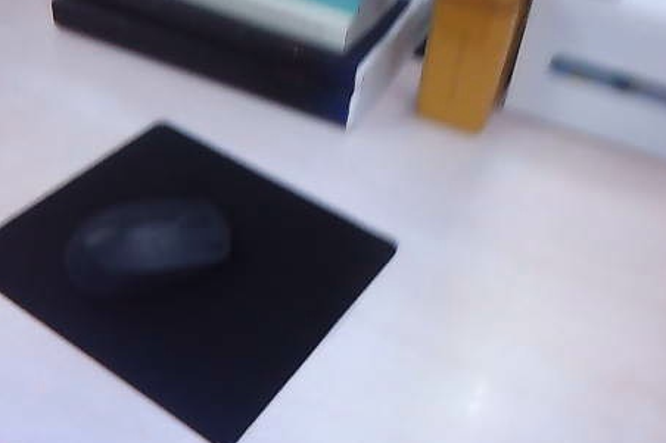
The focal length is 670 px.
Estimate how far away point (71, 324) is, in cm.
39.3
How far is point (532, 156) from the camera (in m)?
0.533
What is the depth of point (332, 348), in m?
0.397
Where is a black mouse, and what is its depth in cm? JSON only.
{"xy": [140, 246], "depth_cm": 39.7}
